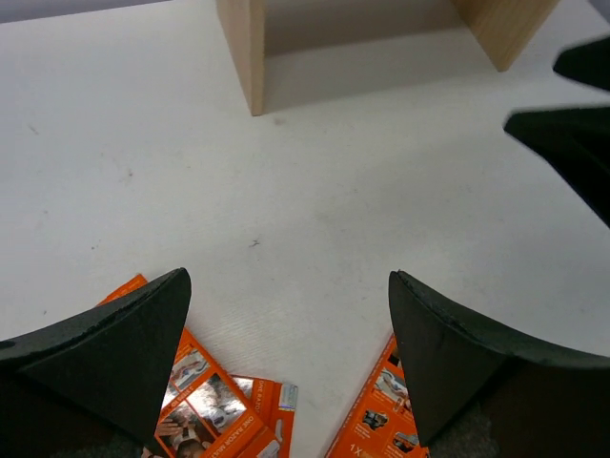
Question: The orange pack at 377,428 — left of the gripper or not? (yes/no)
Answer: No.

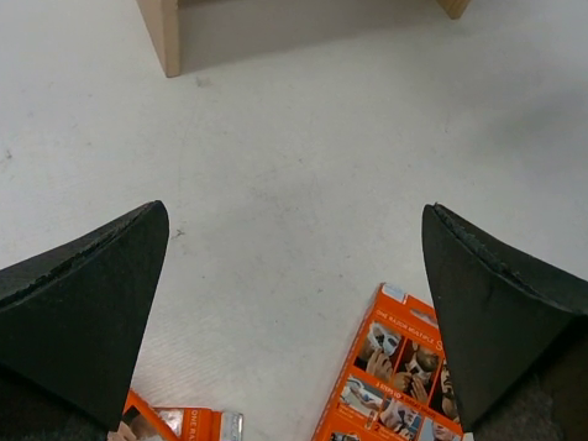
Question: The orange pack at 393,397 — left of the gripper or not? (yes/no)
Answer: No.

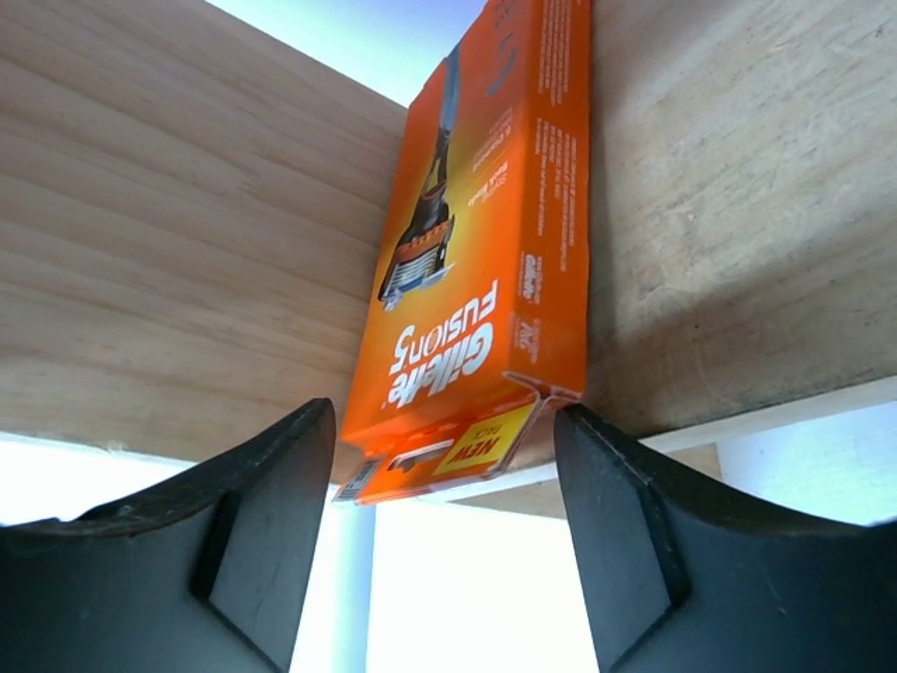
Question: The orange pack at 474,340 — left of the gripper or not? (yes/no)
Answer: No.

